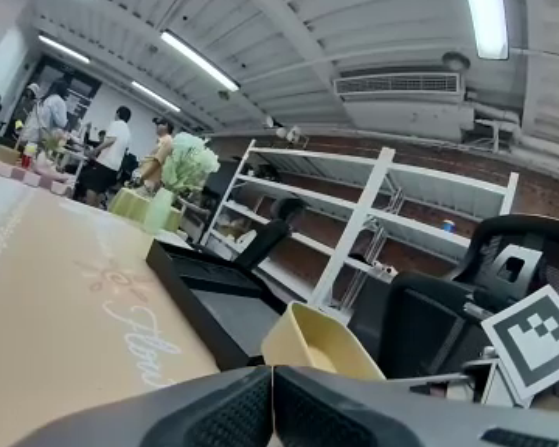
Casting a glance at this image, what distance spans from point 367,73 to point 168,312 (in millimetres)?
2877

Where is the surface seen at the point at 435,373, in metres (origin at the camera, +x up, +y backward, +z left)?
(-0.287, -0.360, -0.315)

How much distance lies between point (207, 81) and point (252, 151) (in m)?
1.884

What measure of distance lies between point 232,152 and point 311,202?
2.548 metres

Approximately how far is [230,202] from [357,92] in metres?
2.054

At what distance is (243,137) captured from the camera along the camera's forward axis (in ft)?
14.690

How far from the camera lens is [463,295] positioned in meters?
0.304

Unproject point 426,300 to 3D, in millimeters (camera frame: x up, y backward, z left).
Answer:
(-153, -429, -309)

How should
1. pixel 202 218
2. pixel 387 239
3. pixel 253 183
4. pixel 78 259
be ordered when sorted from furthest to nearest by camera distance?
pixel 202 218 > pixel 253 183 > pixel 387 239 > pixel 78 259

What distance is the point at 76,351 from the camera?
5.06 inches

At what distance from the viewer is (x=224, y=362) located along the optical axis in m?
0.205

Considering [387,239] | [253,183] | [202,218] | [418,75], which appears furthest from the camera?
[202,218]

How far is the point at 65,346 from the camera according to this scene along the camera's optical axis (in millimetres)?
126

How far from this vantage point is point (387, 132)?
253.7cm

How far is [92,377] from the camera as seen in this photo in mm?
116

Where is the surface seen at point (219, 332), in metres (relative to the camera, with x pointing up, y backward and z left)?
(-0.114, -0.223, 0.062)

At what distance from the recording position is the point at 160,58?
3.426 m

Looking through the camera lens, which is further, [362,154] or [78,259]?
[362,154]

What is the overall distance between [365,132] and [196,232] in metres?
3.070

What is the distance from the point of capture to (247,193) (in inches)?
137.42

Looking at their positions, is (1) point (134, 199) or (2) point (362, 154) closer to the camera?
(1) point (134, 199)

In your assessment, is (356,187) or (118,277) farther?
(356,187)

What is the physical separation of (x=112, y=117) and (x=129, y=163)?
5.320ft
